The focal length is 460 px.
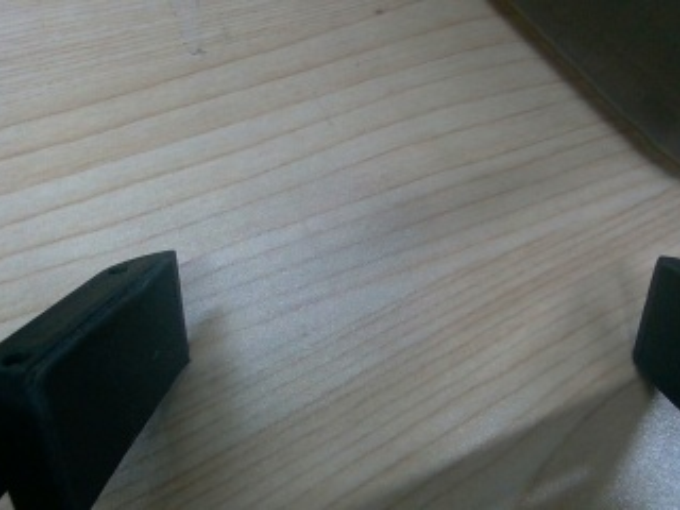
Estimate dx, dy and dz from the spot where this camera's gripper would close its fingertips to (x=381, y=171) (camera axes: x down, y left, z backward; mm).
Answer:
(-29, 6, -3)

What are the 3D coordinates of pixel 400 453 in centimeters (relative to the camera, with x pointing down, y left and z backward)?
(3.8, -1.2, -8.8)

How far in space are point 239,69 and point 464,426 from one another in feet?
0.362

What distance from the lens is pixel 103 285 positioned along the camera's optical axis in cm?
7.4

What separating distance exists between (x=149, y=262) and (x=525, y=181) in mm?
87

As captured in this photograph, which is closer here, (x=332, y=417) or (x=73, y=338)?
(x=73, y=338)

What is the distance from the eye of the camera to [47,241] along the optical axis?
112mm

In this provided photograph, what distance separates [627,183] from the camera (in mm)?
110

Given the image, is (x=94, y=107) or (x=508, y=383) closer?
(x=508, y=383)

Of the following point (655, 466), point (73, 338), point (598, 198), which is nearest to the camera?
point (73, 338)

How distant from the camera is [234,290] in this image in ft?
0.343

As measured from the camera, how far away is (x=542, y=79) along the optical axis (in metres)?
0.126

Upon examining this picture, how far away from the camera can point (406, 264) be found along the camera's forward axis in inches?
4.13

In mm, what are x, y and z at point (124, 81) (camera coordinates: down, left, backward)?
(-49, 60, -133)

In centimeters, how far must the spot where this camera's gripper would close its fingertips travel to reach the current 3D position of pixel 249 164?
5.0

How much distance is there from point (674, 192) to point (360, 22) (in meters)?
0.099

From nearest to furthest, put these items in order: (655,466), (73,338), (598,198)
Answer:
(73,338) < (655,466) < (598,198)

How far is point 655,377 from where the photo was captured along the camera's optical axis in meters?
0.087

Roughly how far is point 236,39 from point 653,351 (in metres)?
0.133

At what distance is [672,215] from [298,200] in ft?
0.297

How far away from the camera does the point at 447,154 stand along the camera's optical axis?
0.383 ft

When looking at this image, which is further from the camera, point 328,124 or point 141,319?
point 328,124

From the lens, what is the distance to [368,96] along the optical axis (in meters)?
0.126

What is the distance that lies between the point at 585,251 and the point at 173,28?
0.132m

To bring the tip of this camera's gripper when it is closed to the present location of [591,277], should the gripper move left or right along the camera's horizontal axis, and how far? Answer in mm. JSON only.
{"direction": "right", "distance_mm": 41}

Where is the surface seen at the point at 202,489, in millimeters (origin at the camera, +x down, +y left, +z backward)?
(44, 26, -88)

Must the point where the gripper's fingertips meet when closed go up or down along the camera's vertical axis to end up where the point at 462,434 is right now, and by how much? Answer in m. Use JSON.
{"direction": "down", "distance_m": 0.028}
